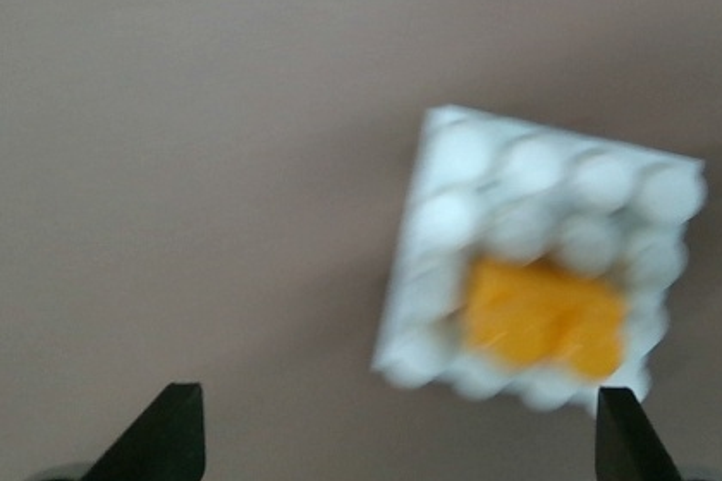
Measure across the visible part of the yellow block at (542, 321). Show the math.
Real size ~ 4.7 cm
Opposite edges: (535, 369), (551, 262)
Apparent size = sqrt((551 - 535)**2 + (369 - 262)**2) = 108 px
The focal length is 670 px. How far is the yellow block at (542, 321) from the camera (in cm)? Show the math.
Depth = focal length * real size / apparent size = 670 * 4.7 / 108 = 29.2 cm
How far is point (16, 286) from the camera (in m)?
0.315
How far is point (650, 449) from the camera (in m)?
0.120
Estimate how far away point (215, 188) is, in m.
0.311
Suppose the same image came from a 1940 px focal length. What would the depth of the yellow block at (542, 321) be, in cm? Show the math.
Depth = focal length * real size / apparent size = 1940 * 4.7 / 108 = 84.4 cm
